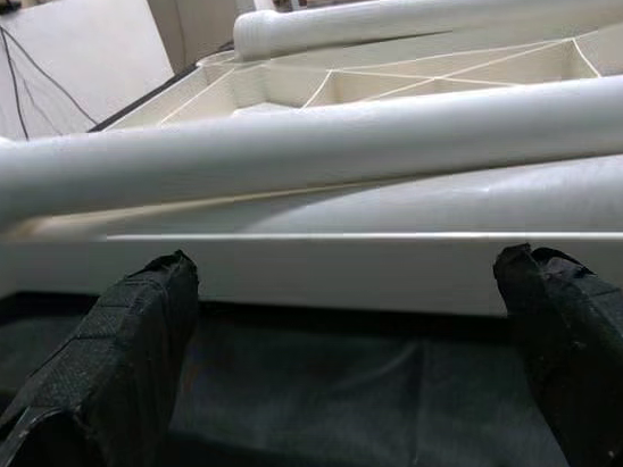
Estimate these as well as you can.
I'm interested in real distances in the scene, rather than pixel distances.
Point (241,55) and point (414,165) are 10.9 inches apart.
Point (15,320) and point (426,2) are 12.0 inches apart.
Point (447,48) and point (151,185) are 9.2 inches apart.
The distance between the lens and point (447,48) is 12.0 inches.
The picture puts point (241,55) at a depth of 14.8 inches.
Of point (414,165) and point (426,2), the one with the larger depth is point (426,2).
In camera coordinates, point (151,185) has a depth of 6.3 inches.
